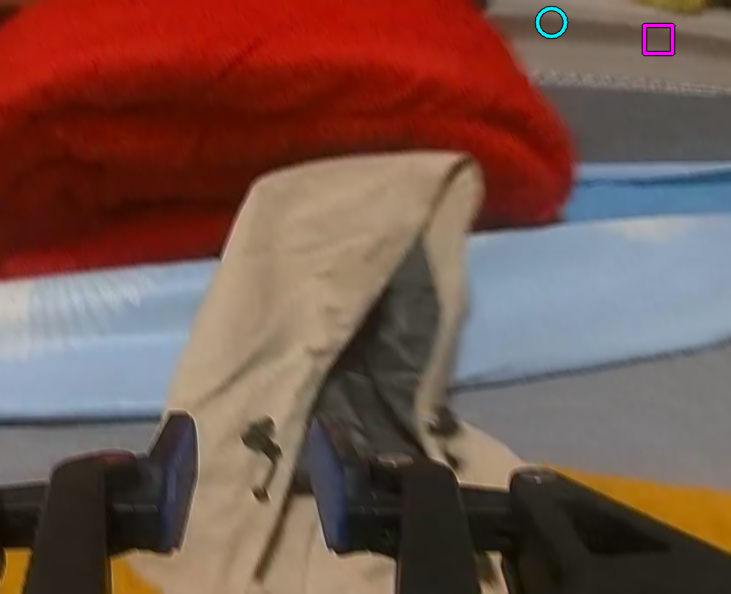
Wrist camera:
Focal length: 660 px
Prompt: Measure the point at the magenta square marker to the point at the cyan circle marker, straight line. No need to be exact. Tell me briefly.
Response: Best guess: 207 millimeters.

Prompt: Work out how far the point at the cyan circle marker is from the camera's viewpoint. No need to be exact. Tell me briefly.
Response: Roughly 976 millimeters from the viewpoint.

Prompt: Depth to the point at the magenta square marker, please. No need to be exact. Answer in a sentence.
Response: I'd say 989 millimeters.

